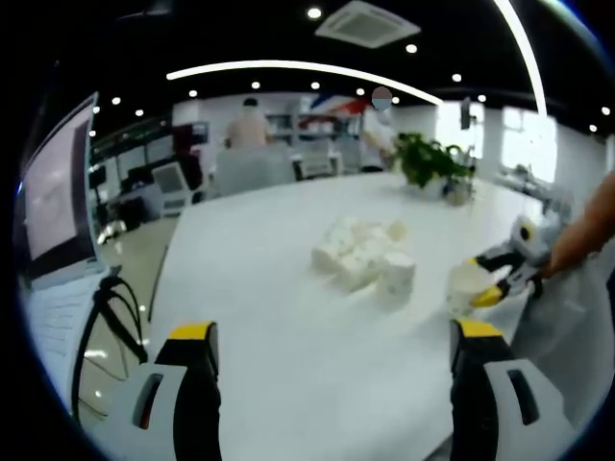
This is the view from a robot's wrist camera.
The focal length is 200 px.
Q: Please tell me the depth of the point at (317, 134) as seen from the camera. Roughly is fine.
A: Depth: 520 centimetres.
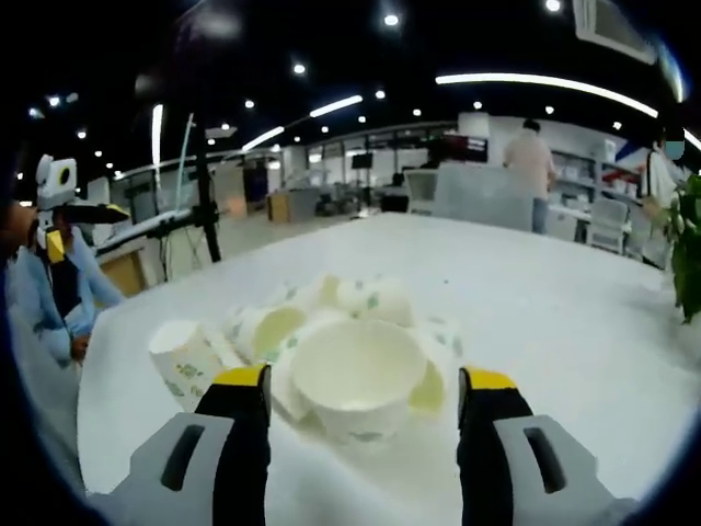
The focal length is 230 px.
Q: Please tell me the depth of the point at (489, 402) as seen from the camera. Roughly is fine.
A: Depth: 7 centimetres.
